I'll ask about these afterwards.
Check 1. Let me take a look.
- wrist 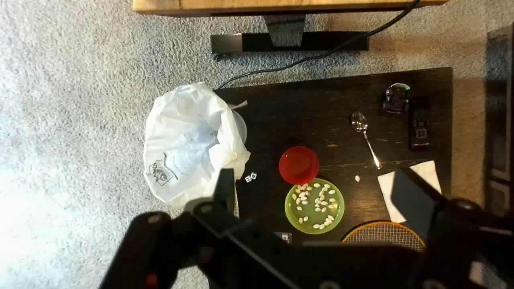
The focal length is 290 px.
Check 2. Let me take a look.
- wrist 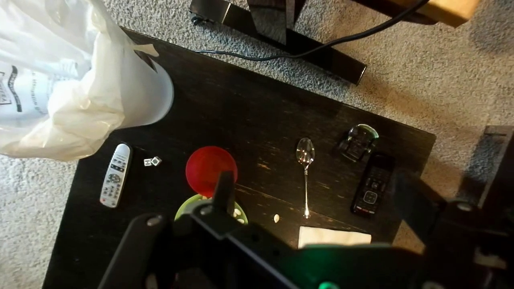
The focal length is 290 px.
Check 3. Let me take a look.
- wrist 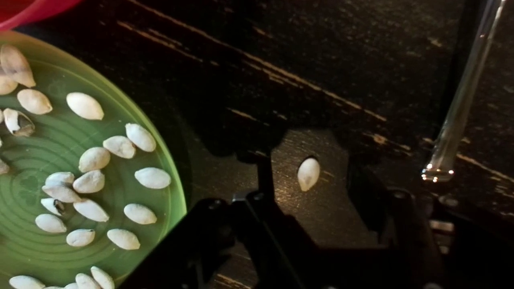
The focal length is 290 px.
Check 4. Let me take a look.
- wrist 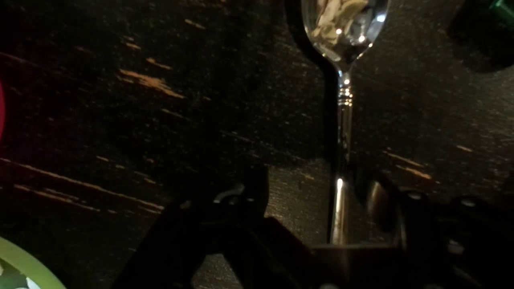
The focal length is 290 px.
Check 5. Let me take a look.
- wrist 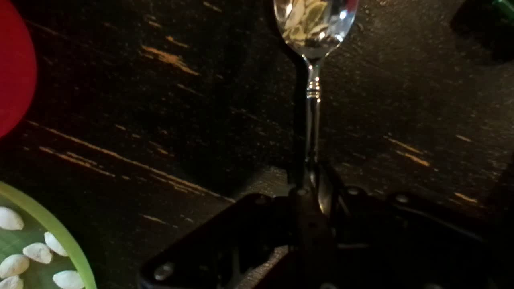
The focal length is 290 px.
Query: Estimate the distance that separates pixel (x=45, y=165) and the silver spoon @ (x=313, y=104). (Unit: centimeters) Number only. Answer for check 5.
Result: 16.1
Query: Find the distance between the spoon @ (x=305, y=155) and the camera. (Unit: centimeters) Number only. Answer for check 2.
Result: 69.6
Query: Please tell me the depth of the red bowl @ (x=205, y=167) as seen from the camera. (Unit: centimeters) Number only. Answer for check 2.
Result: 71.4
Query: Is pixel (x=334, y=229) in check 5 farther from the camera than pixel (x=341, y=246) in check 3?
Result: no
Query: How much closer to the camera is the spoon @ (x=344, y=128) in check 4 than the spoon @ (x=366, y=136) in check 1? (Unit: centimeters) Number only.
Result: 72.9
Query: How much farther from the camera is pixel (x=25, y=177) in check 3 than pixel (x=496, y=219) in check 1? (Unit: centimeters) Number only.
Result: 5.6
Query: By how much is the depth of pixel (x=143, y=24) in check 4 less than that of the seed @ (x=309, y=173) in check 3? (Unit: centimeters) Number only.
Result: 2.6
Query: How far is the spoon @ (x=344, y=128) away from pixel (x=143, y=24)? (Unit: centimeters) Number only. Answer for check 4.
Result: 11.7
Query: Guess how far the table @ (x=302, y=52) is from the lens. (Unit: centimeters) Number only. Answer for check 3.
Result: 15.0
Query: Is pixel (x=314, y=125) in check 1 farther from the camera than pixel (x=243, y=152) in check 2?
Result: yes
